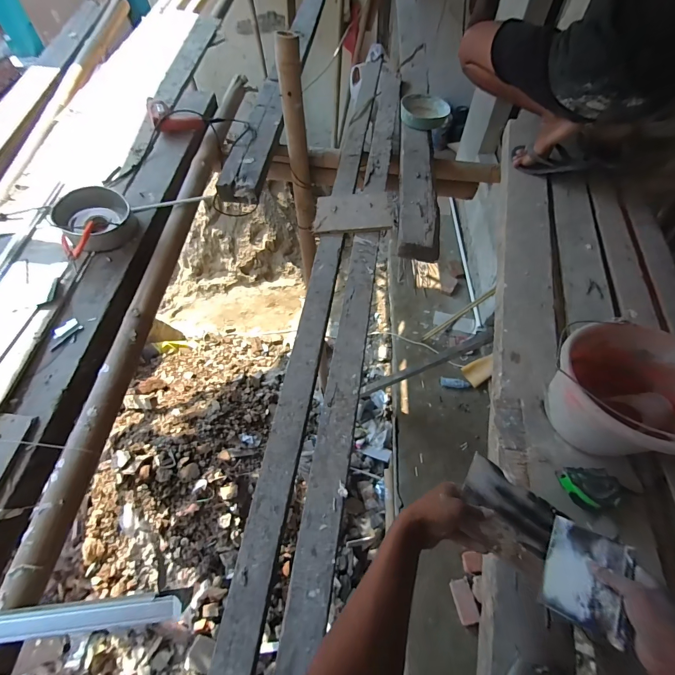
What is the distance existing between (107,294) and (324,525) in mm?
808

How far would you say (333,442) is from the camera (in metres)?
0.659

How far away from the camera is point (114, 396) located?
30.56 inches

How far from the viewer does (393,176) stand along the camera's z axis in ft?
3.636

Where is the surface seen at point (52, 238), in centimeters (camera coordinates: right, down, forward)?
(-82.8, -28.9, 93.7)

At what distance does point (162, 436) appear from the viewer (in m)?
1.866

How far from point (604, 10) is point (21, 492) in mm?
1646

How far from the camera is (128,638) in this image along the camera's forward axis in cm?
181.2

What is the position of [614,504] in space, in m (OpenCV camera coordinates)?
(0.451, 0.272, 0.524)

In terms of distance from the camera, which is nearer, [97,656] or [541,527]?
[541,527]

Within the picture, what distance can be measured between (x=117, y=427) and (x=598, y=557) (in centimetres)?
242.6

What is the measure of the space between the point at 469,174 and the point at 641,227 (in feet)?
1.826

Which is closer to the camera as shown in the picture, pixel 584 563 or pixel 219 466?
pixel 584 563

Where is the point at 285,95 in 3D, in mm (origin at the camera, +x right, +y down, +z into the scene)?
(-162, -757, 1008)

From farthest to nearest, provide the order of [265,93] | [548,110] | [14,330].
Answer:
[265,93], [548,110], [14,330]

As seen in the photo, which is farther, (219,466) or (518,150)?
(219,466)

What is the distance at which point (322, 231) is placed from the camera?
0.934 m

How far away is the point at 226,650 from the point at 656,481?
0.786 metres

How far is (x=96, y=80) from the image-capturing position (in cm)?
132.7

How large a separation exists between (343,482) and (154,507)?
1662mm

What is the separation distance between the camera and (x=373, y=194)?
0.994 metres

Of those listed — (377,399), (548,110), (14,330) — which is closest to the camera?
(14,330)

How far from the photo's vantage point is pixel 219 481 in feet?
6.151
